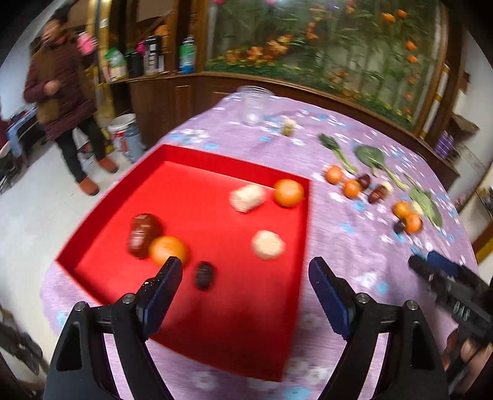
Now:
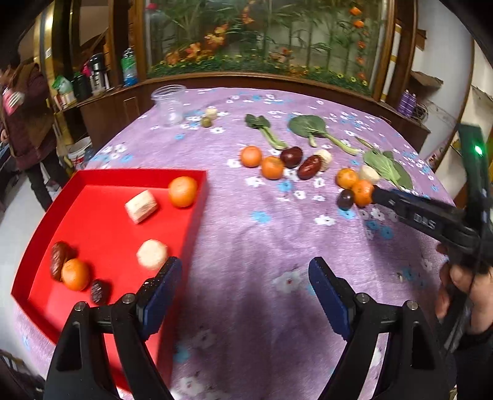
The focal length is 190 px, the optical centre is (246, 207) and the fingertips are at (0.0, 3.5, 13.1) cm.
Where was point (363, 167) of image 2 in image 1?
[412, 202]
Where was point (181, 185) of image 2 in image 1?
[295, 188]
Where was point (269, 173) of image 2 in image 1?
[350, 193]
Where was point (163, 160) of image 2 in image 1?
[256, 158]
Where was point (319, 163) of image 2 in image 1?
[385, 193]
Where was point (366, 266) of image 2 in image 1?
[410, 279]
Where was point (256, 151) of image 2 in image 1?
[339, 172]
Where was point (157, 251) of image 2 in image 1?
[277, 242]
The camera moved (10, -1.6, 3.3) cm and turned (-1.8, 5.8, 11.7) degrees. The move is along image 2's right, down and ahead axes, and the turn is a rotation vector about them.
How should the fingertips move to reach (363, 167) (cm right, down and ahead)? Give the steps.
Same point in image 1: (412, 202)
Lens distortion: too large to triangulate
Depth by eye ≈ 25.5 cm
Right of the camera ≈ 18.6 cm
Down from the camera ≈ -6.3 cm
From the fingertips = (right, down, depth) − fingertips = (18.6, -6.3, 25.5) − (0.0, 3.5, 13.1) = (18.6, -9.8, 12.4) cm
Between the fingers? no
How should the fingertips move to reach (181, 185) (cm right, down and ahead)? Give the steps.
Same point in image 1: (295, 188)
Lens distortion: small
Without the rotation = (295, 188) rotated by (1.8, -5.8, -11.7) degrees = (270, 175)
Disparity in x = 270 − 181 = 89 px
Pixels from centre = 270 − 246 = 24 px
Depth = (focal length × move right − pixels from centre × move ahead) ÷ disparity = (190 × 10 − 24 × 3.3) ÷ 89 = (1900 − 79.2) ÷ 89 = 1820.8 ÷ 89 = 20.5 cm
Right of the camera ≈ -7.3 cm
Down from the camera ≈ -2.5 cm
From the fingertips = (right, down, depth) − fingertips = (-7.3, -2.5, 20.5) − (0.0, 3.5, 13.1) = (-7.3, -6.0, 7.4) cm
Between the fingers? no
